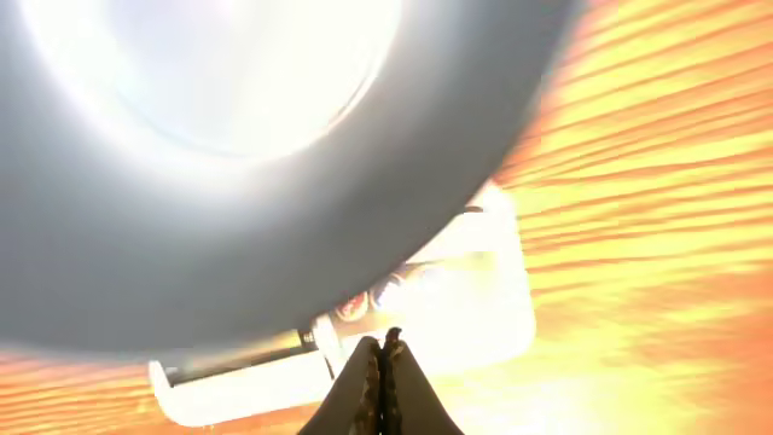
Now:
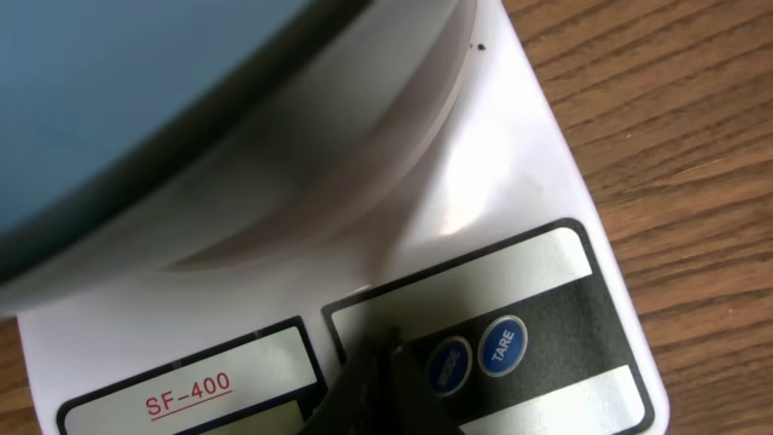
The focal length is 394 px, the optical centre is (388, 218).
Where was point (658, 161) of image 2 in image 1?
[573, 157]
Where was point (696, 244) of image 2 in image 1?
[584, 223]
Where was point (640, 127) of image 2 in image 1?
[566, 128]
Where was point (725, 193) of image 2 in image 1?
[614, 188]
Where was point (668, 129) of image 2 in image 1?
[586, 132]
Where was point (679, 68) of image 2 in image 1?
[608, 81]
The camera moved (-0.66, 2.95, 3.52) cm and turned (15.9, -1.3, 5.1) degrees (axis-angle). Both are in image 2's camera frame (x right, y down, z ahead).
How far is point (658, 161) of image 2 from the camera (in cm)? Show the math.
Same point in image 1: (573, 157)
Lens distortion: small
Corrected for the turn = (573, 157) rotated by (-15.9, 1.3, -5.1) degrees = (581, 250)
Shift in y = 250 - 161 = 89 px
Pixels from centre = 250 - 218 = 32 px
Depth = (focal length * move down - pixels from centre * move ahead) / shift = (394 * 2.95 - 32 * 3.52) / 89 = (1162.3 - 112.64) / 89 = 1049.66 / 89 = 11.8 cm
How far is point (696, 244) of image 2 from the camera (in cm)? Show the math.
Same point in image 1: (584, 223)
Lens distortion: small
Corrected for the turn = (584, 223) rotated by (-15.9, 1.3, -5.1) degrees = (608, 317)
Shift in x = 608 - 696 = -88 px
Pixels from centre = 608 - 388 = 220 px
Depth = (focal length * move right - pixels from centre * move ahead) / shift = (394 * (-0.66) - 220 * 3.52) / (-88) = (-260.04 - 774.4) / (-88) = -1034.44 / (-88) = 11.8 cm
